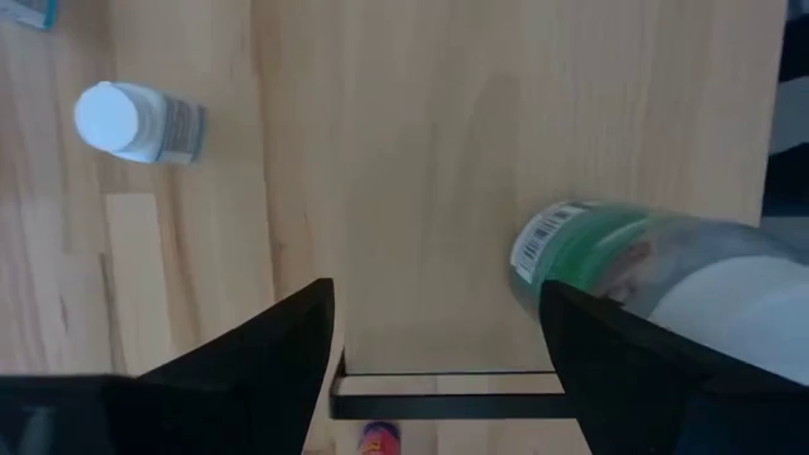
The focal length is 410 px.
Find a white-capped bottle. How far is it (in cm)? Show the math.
Location: (139, 124)
Edges: (130, 160), (148, 87)
Apparent size = √((148 - 130)² + (160 - 87)²) = 75 px
Actual size ≈ 4.9 cm
Depth = focal length × actual size / apparent size = 410 × 4.9 / 75 = 26.8 cm
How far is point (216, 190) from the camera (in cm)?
33.7
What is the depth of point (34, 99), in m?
0.324
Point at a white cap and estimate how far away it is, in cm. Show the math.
Location: (105, 111)
Edges: (82, 94), (131, 142)
Apparent size = √((131 - 82)² + (142 - 94)²) = 69 px
Actual size ≈ 3.9 cm
Depth = focal length × actual size / apparent size = 410 × 3.9 / 69 = 23.2 cm
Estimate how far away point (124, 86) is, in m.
0.253
